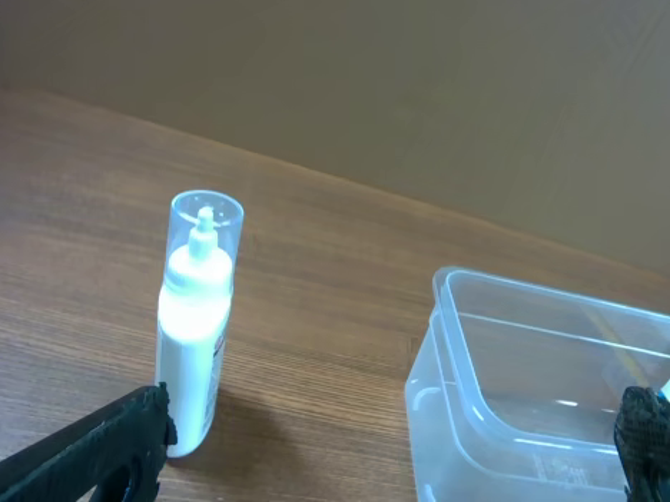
Give your best guess for how wide the spray bottle is. 2.9 centimeters
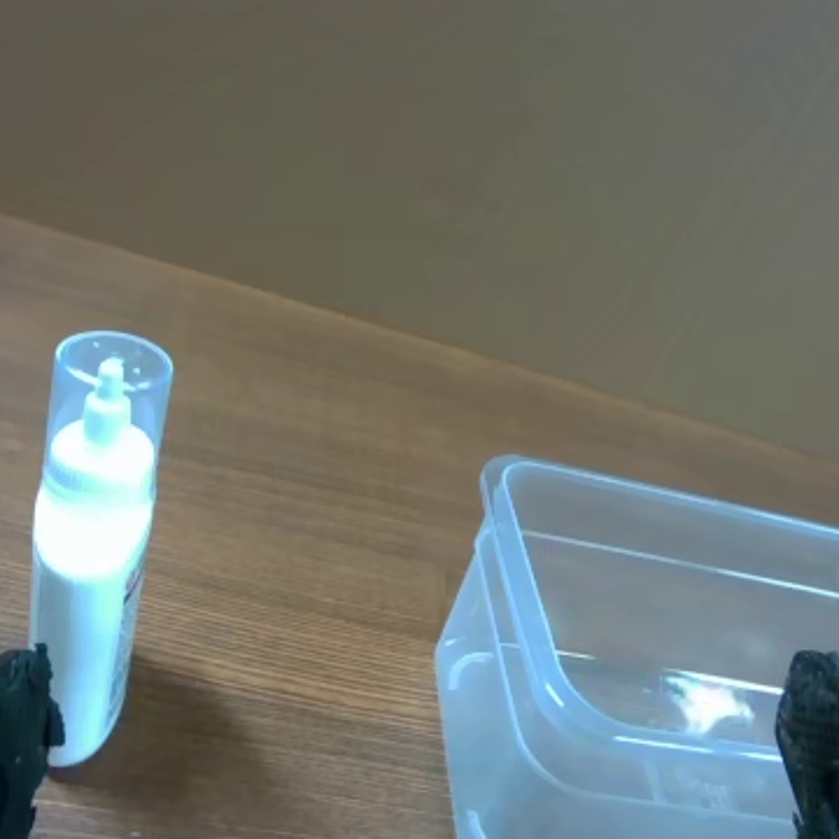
Give your best guess for how wide the bottle is. 2.9 centimeters
